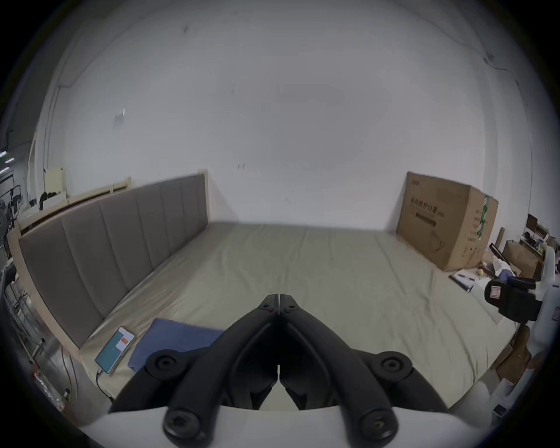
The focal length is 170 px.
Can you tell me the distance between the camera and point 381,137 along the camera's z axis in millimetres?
923

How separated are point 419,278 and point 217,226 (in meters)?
1.24

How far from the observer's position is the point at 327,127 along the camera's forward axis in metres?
0.94

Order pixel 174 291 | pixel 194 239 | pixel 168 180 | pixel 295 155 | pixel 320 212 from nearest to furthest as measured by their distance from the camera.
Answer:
1. pixel 174 291
2. pixel 168 180
3. pixel 194 239
4. pixel 295 155
5. pixel 320 212

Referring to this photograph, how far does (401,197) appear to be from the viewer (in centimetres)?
106.1

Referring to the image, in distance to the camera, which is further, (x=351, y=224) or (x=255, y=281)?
(x=351, y=224)

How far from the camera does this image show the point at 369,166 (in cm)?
100.9

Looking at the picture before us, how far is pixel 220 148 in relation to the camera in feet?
3.35

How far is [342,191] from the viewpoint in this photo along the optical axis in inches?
42.70

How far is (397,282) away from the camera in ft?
1.86

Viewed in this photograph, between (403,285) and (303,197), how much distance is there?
809mm

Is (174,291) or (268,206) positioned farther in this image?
(268,206)

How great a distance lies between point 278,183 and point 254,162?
21.4 centimetres

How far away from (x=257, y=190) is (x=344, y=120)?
30.15 inches

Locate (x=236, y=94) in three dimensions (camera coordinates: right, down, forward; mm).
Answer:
(-298, -893, 881)

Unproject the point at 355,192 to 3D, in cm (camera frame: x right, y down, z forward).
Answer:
(53.2, -22.9, 108.0)

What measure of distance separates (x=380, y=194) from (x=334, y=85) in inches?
33.49

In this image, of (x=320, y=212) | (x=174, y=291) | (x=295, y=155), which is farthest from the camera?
(x=320, y=212)

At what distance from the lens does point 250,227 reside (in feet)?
3.60

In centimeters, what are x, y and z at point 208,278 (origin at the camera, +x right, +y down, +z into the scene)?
(-27.4, 20.7, 58.0)

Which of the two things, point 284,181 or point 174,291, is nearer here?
point 174,291

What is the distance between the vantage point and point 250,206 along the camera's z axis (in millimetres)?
1154

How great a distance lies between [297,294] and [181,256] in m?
0.57
